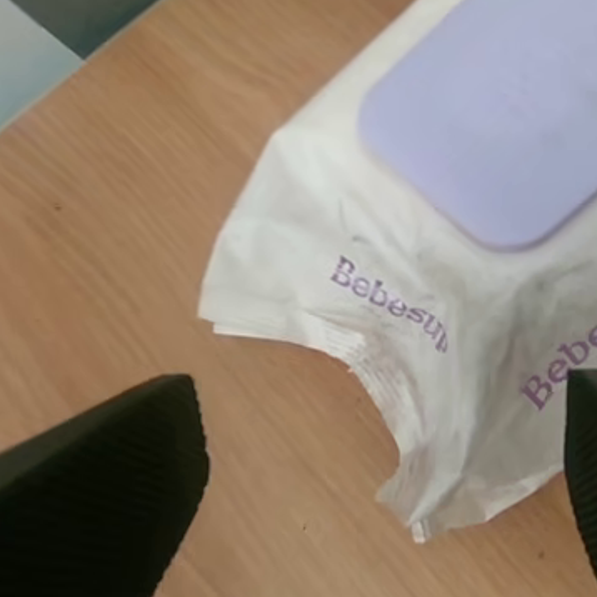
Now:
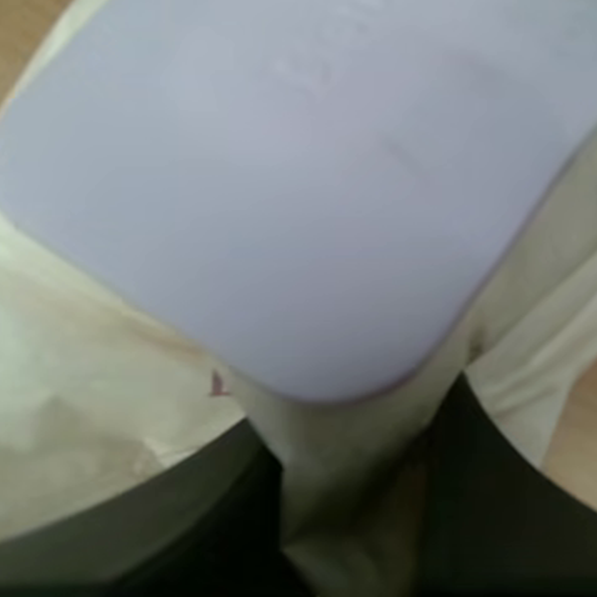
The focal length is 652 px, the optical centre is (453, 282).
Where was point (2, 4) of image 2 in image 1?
[339, 2]
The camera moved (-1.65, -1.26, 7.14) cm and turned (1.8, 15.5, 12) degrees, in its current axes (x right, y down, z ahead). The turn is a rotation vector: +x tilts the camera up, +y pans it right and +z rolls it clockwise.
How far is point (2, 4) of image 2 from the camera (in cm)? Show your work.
In image 1: (339, 2)
Lens distortion: too large to triangulate
Depth ≈ 17.3 cm
